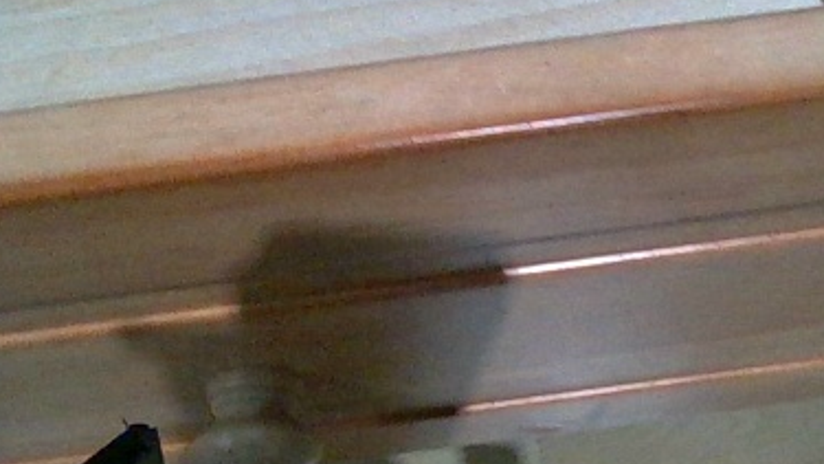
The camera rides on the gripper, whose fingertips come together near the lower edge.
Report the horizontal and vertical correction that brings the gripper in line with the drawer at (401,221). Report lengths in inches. That's 0.5in left and 0.6in up.
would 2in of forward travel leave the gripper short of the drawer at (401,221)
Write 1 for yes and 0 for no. 0
